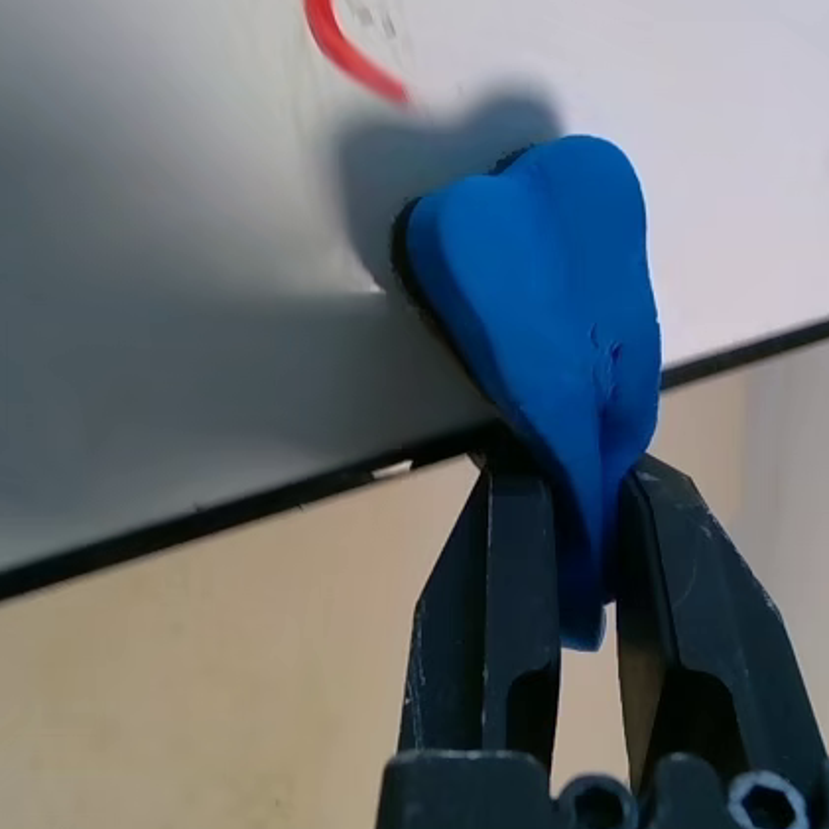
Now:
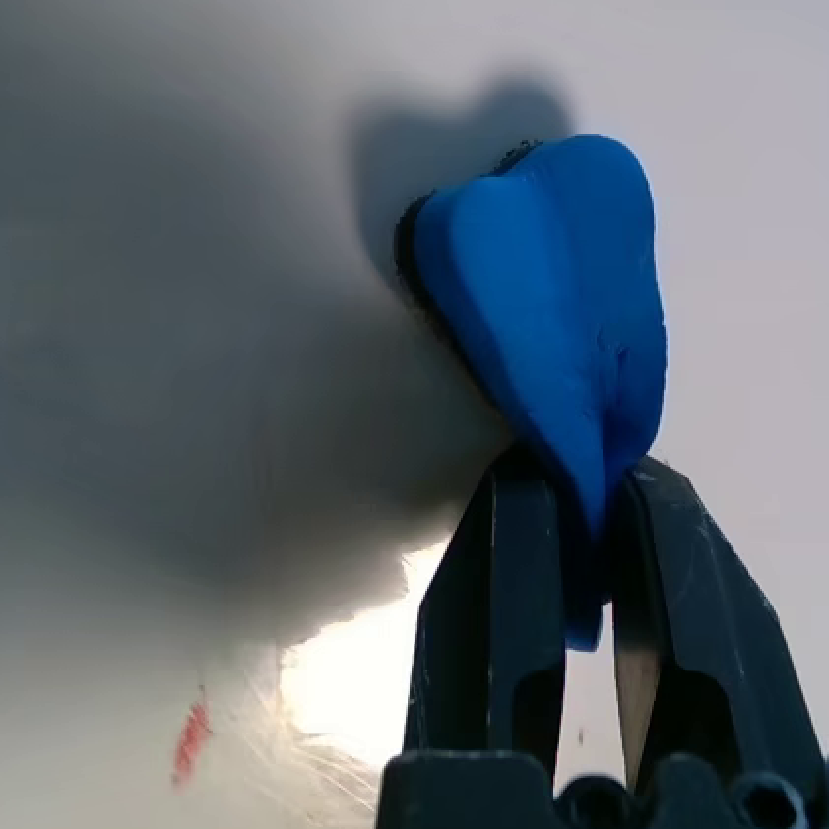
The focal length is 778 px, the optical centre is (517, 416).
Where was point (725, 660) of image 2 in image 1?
on the gripper
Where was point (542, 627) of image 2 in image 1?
on the gripper
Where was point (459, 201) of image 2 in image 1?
moved
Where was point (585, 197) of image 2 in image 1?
moved
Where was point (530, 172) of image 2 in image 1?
moved
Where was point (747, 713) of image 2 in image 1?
on the gripper
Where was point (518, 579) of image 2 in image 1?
on the gripper
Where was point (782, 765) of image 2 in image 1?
on the gripper
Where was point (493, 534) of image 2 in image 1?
on the gripper
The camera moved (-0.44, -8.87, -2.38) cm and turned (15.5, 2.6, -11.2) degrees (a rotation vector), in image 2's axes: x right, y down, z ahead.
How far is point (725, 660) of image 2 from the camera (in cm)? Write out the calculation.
Match in image 1: it moves with the camera, so can't triangulate
Depth ≈ 8.1 cm
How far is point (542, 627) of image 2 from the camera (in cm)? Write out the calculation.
Match in image 1: it moves with the camera, so can't triangulate
Depth ≈ 8.3 cm
